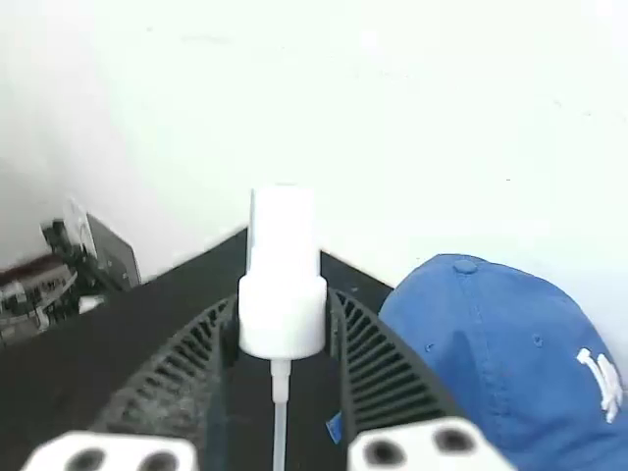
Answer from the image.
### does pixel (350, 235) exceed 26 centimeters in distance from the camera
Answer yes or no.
Yes.

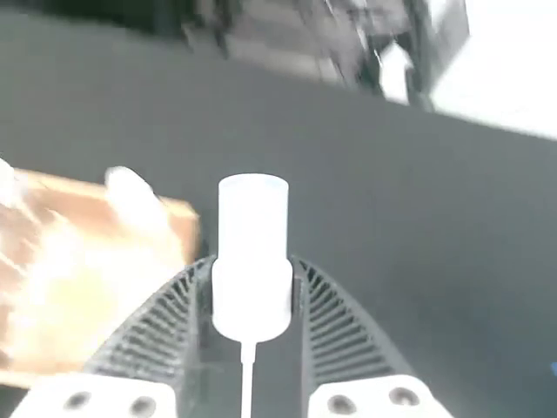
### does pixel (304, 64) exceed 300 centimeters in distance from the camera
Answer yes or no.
No.

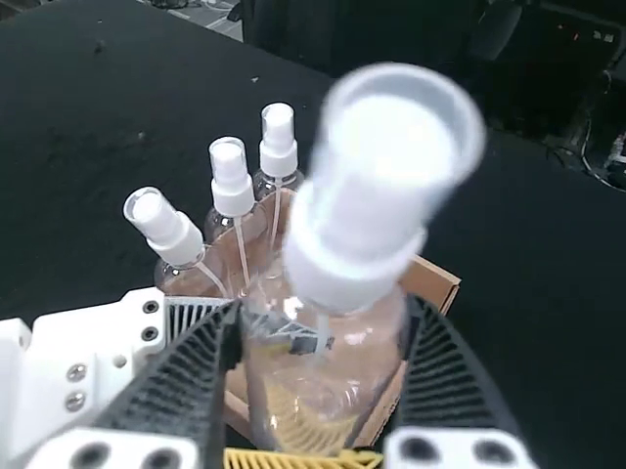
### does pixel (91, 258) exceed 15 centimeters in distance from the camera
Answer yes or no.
Yes.

